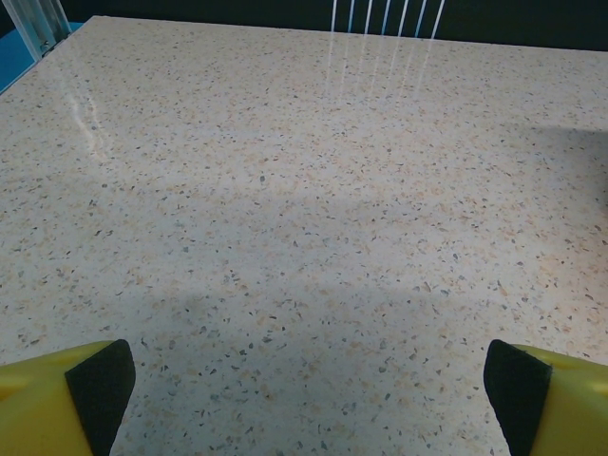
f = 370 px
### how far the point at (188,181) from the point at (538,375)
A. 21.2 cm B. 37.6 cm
A

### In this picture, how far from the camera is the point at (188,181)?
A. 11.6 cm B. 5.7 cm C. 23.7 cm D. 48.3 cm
C

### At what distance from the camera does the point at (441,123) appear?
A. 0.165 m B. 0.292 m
B

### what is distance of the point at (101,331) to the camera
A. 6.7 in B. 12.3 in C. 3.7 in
A

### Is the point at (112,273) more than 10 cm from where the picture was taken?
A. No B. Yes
B

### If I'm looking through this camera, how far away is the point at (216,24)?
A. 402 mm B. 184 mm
A

